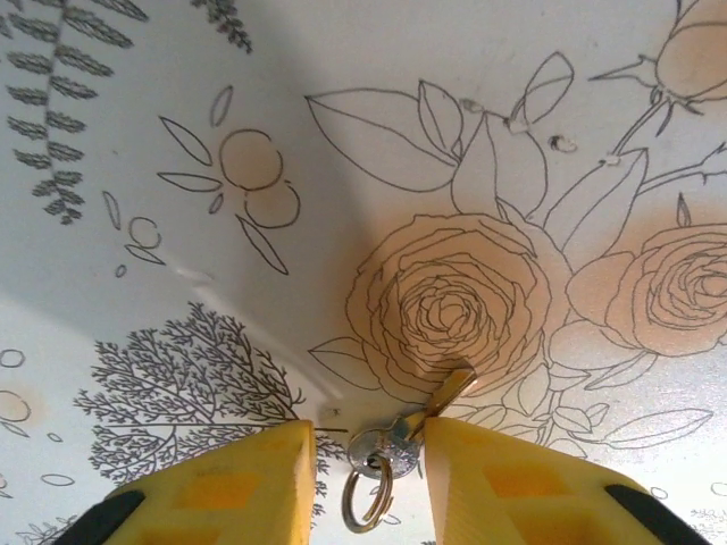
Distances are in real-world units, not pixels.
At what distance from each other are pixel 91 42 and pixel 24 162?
0.025 meters

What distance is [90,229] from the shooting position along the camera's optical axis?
80 millimetres

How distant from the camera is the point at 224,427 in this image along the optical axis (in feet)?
0.315

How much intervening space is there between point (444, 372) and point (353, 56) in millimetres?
59

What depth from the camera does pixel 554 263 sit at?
0.250 ft

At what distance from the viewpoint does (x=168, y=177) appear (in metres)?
0.075

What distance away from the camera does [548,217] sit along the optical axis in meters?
0.073

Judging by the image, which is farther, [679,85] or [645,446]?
[645,446]

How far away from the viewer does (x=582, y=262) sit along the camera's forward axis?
0.249 feet

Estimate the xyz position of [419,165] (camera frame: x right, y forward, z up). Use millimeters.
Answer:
(9, 72, 17)

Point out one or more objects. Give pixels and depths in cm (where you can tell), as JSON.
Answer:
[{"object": "key", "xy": [392, 437], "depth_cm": 9.3}, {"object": "small ring", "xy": [366, 495]}]

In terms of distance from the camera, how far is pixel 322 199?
0.245ft

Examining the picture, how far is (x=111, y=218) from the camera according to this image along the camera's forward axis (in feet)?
0.258

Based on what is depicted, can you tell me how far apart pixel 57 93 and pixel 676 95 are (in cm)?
9.6

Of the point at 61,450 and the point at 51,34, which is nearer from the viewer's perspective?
the point at 51,34

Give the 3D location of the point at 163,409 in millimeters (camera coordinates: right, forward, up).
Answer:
(-44, 95, -30)

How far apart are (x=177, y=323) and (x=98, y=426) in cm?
3.6
